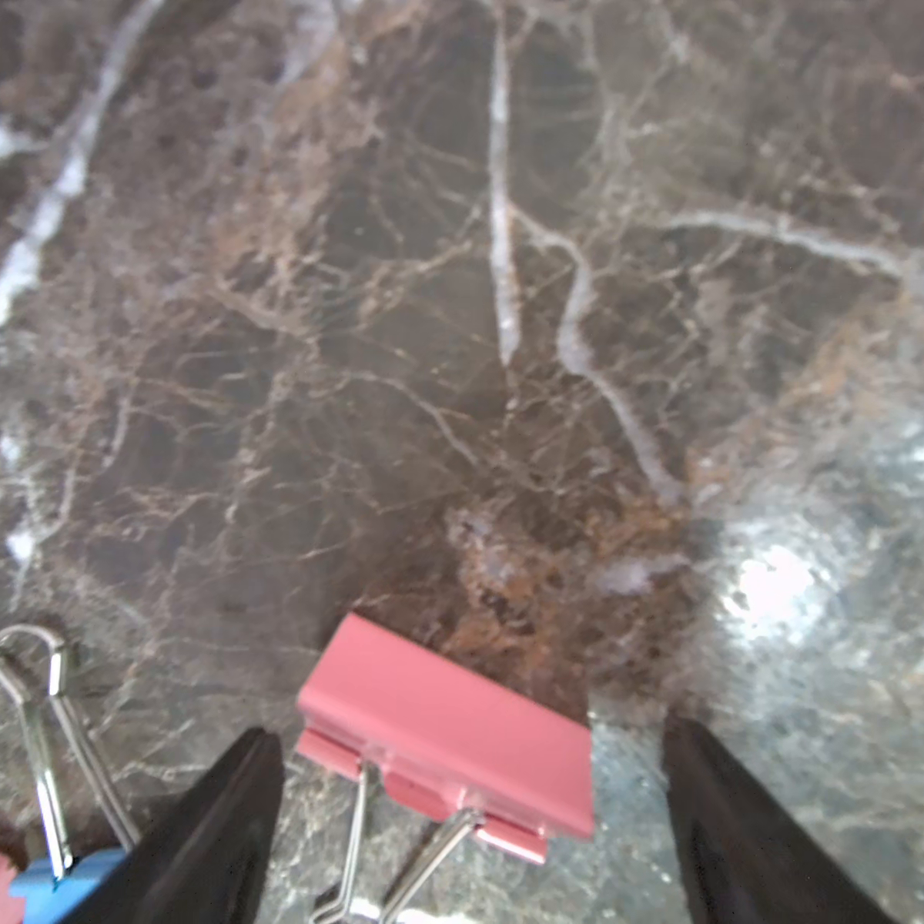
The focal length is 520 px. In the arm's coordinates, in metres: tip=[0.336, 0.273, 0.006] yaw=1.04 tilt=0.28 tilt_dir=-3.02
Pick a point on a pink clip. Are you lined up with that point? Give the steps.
Pink clip: at (436, 694)
Spot straight below the gripper: (468, 758)
Offset right in the picture ≈ -0.005 m
Offset up in the picture ≈ 0.012 m
Picture right, in the arm's axes = (cos(yaw), sin(yaw)) = (cos(1.04), sin(1.04)) = (0.506, 0.862)
Picture up, in the arm's axes = (-sin(yaw), cos(yaw)) = (-0.862, 0.506)
Move = offset right × picture right + offset up × picture up = -0.005 × (0.506, 0.862) + 0.012 × (-0.862, 0.506) = (-0.013, 0.002) m
New position = tip + move = (0.336, 0.273) + (-0.013, 0.002) = (0.323, 0.275) m
Length of the move = √((-0.013)² + 0.002²) = 0.013 m
Lined up (within 0.02 m)? 0.013 < 0.02, so yes
